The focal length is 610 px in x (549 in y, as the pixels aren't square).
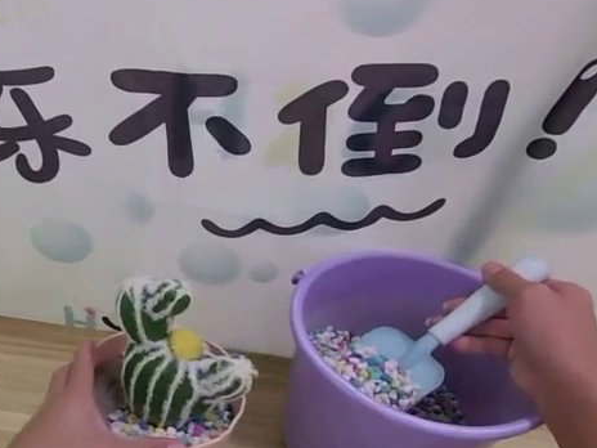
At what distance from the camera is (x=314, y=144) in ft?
1.612

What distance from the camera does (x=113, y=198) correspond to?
52.3 centimetres

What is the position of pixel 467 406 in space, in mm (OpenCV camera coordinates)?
(157, 190, 610)

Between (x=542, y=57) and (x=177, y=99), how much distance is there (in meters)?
0.245

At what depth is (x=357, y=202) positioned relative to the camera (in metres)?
0.534

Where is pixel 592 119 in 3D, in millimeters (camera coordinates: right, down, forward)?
(204, -79, 503)

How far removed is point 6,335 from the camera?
61.4 centimetres

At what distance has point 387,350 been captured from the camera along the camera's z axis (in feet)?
1.645

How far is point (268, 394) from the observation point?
2.052 ft

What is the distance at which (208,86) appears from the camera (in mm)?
451

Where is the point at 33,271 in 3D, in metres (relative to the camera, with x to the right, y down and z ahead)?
(-0.266, 0.051, 0.583)

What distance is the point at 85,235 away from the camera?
0.552 meters

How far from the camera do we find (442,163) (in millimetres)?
516
